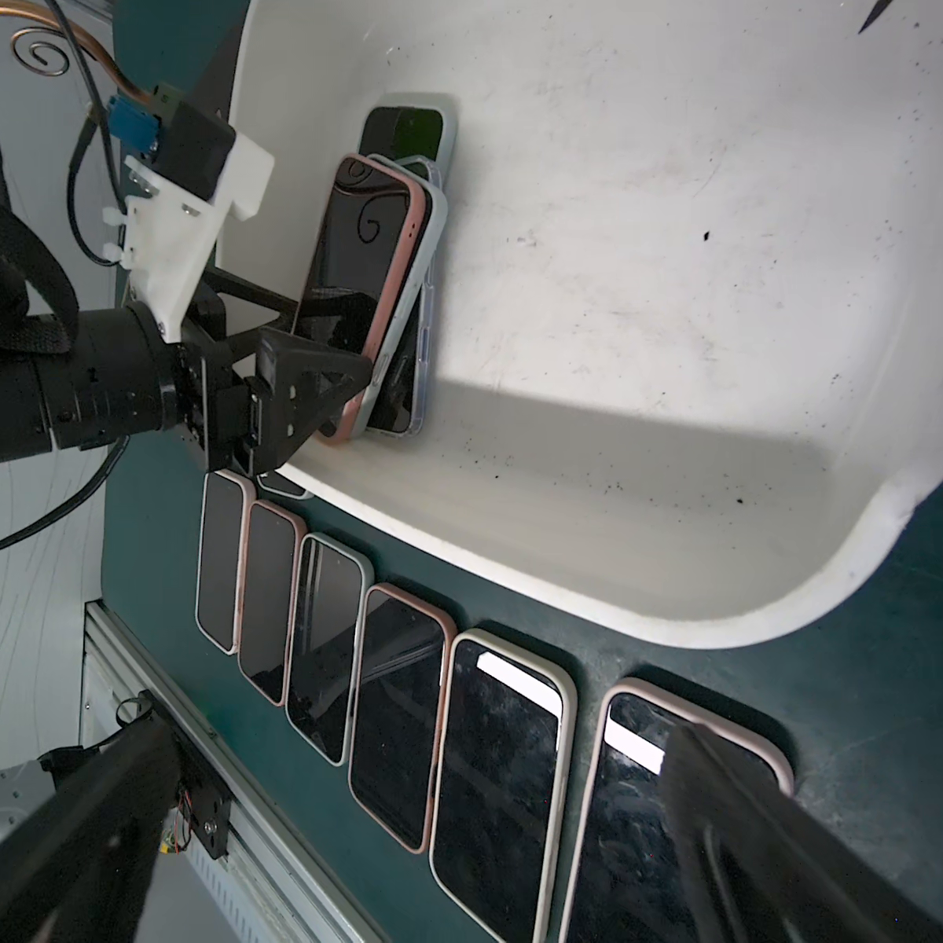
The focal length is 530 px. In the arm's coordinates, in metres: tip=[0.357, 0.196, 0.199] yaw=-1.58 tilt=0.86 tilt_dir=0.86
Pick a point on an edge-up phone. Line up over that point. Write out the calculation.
Edge-up phone: pixel (628, 901)
Spot straight below the gripper: (621, 638)
Offset right in the picture ≈ -0.027 m
Offset up in the picture ≈ -0.134 m
Picture right, in the arm's axes = (cos(yaw), sin(yaw)) = (cos(-1.58), sin(-1.58)) = (-0.009, -1.000)
Picture up, in the arm's axes = (-sin(yaw), cos(yaw)) = (1.000, -0.009)
Move = offset right × picture right + offset up × picture up = -0.027 × (-0.009, -1.000) + (-0.134) × (1.000, -0.009) = (-0.134, 0.028) m
Goal = tip + move = (0.357, 0.196) + (-0.134, 0.028) = (0.223, 0.224) m
Distance to move = √((-0.134)² + 0.028²) = 0.137 m
Lined up to begin with (within 0.02 m)? 0.137 ≥ 0.02, so no
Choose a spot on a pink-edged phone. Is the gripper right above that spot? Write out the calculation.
Pink-edged phone: pixel (277, 532)
Spot straight below the gripper: (621, 638)
Offset right in the picture ≈ -0.300 m
Offset up in the picture ≈ 0.010 m
Picture right, in the arm's axes = (cos(yaw), sin(yaw)) = (cos(-1.58), sin(-1.58)) = (-0.009, -1.000)
Picture up, in the arm's axes = (-sin(yaw), cos(yaw)) = (1.000, -0.009)
Move = offset right × picture right + offset up × picture up = -0.300 × (-0.009, -1.000) + 0.010 × (1.000, -0.009) = (0.013, 0.300) m
Goal = tip + move = (0.357, 0.196) + (0.013, 0.300) = (0.370, 0.496) m
Distance to move = √(0.013² + 0.300²) = 0.300 m
Lined up (within 0.02 m)? 0.300 ≥ 0.02, so no
